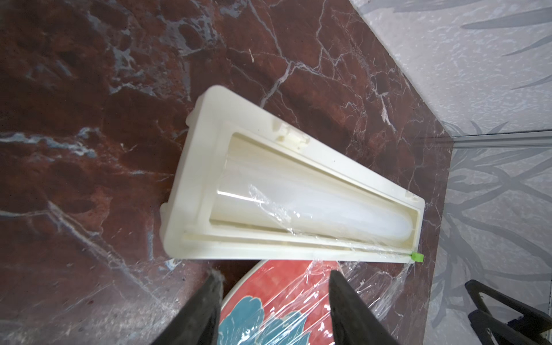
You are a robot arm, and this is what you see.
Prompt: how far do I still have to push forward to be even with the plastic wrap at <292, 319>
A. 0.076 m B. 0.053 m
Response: A. 0.076 m

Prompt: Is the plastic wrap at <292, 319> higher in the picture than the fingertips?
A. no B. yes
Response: A. no

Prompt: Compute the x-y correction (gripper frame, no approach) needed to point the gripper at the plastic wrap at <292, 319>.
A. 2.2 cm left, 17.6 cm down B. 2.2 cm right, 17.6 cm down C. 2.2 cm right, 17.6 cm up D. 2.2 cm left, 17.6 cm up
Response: B. 2.2 cm right, 17.6 cm down

